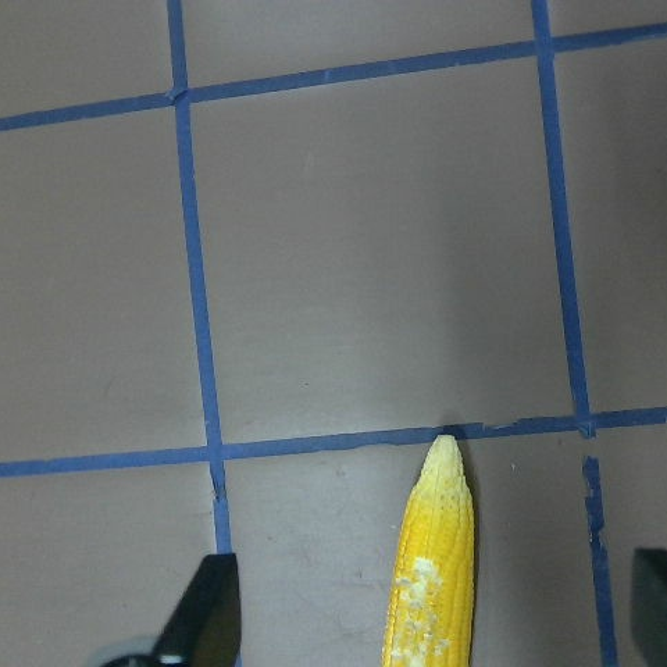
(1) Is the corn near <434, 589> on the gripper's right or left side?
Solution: right
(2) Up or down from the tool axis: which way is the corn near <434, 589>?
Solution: down
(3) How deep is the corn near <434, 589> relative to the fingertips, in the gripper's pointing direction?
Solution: 7.7 in
